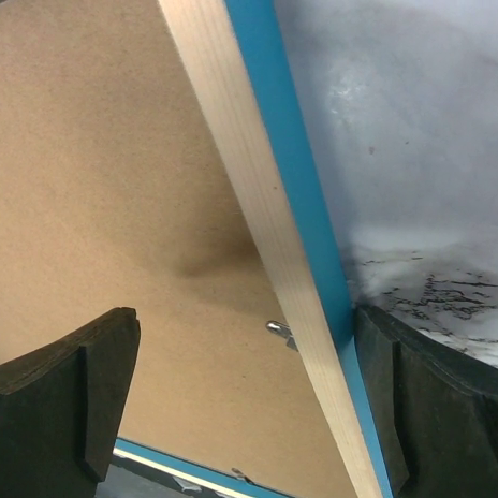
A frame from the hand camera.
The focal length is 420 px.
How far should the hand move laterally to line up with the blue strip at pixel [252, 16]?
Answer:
4 mm right
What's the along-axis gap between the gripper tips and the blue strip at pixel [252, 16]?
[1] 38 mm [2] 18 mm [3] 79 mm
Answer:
2
